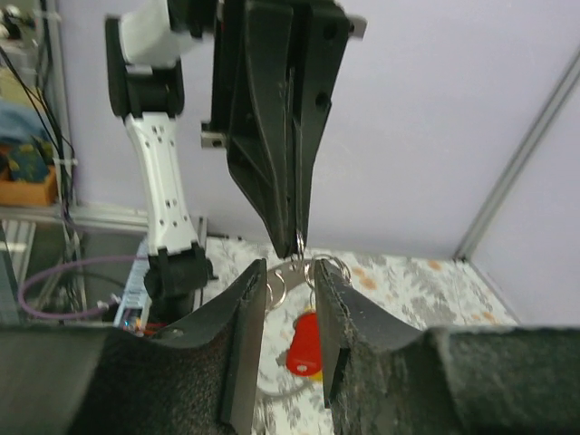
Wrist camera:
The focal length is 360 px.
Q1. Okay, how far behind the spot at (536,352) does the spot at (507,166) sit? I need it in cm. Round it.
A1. 85 cm

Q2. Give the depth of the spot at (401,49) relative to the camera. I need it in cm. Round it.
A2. 69 cm

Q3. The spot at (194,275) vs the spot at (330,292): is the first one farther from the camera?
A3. yes

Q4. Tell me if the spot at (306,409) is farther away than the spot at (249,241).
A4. no

